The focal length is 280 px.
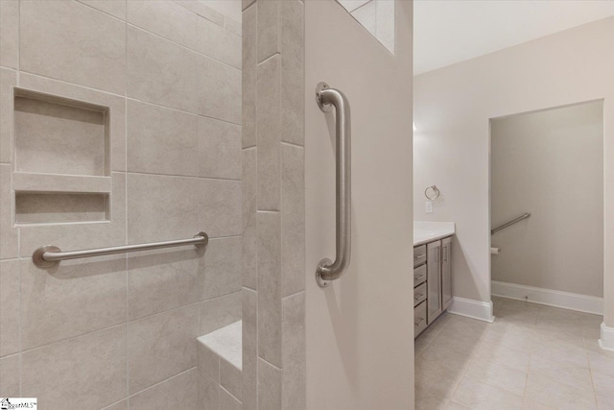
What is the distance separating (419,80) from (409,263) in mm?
2878

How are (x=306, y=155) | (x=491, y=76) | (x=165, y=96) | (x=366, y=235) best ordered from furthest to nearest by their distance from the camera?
(x=491, y=76) → (x=165, y=96) → (x=366, y=235) → (x=306, y=155)

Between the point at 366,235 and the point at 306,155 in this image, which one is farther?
the point at 366,235

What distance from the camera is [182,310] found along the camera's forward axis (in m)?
1.34

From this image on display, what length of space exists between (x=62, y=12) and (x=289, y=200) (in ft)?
3.74

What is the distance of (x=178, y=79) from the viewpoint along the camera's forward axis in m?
1.32

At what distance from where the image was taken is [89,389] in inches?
42.3

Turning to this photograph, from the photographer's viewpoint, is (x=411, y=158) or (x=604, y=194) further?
(x=604, y=194)

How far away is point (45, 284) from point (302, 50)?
1179mm

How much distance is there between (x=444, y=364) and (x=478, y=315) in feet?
3.67

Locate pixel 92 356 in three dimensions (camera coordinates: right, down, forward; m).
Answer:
(-0.84, 0.59, 1.08)

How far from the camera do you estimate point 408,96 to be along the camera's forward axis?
1.29m

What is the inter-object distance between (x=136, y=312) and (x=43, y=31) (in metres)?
1.11

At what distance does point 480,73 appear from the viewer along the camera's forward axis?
116 inches

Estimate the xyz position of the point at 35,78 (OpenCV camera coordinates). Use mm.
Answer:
(-940, -438, 957)

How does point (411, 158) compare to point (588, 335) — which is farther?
point (588, 335)

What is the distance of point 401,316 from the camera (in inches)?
48.7

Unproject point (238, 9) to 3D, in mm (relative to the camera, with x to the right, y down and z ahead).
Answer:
(-391, -1115, 1578)

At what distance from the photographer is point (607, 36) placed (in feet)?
7.52

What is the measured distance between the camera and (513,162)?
11.4 ft

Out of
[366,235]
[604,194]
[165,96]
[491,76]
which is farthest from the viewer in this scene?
[491,76]

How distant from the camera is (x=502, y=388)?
5.83ft

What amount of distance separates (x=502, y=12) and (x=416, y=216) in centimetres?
208
